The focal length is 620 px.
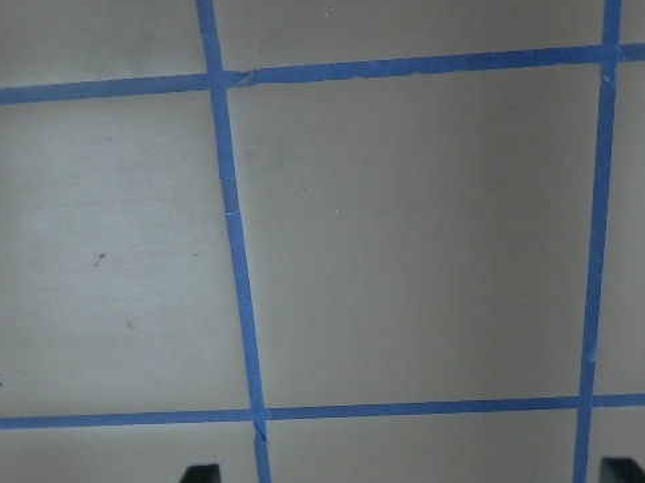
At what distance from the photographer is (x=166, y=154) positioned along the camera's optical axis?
0.406 metres

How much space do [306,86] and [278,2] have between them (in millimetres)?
50

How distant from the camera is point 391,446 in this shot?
0.462m

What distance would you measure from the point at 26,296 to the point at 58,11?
7.65 inches

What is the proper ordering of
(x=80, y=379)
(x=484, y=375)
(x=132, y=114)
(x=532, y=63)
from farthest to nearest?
(x=80, y=379)
(x=484, y=375)
(x=132, y=114)
(x=532, y=63)

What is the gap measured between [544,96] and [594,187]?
0.068 m

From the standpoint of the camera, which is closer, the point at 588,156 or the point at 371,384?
the point at 588,156

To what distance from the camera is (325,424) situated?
1.512 feet

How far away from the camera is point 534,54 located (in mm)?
367

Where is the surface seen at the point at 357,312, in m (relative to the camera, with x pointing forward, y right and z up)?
(0.430, 0.024, -0.050)

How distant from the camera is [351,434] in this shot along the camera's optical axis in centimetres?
46.1

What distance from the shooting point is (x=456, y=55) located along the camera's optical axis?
37.1cm

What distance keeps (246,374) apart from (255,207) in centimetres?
12.6

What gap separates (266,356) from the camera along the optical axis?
0.446 metres

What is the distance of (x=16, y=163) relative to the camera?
417mm

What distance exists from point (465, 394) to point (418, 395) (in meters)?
0.034

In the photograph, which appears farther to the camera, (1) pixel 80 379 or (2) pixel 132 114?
(1) pixel 80 379

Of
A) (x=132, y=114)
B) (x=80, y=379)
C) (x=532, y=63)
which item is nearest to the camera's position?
(x=532, y=63)

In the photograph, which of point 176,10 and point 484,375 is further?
point 484,375

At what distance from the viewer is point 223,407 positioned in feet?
1.518

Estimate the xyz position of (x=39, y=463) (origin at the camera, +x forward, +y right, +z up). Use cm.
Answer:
(49.3, -22.0, -17.3)

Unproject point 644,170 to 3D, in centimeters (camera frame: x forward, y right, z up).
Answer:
(38.2, 20.3, 4.5)

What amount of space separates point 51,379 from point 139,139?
0.644 ft
